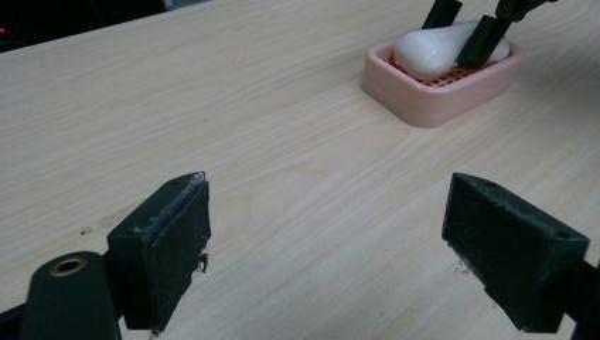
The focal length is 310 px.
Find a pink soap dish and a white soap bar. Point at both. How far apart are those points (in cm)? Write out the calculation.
Pink soap dish: at (426, 102), depth ≈ 23.2 cm
White soap bar: at (428, 48), depth ≈ 23.8 cm
Gap in the image plane ≈ 4.3 cm
Depth gap = 23.8 - 23.2 = 0.6 cm
Distance = √(gap in the image plane² + depth gap²) = √(4.3² + 0.6²) = 4.3 cm
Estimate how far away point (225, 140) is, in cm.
24.2
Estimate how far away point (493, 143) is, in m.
0.234
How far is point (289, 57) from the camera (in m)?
0.322
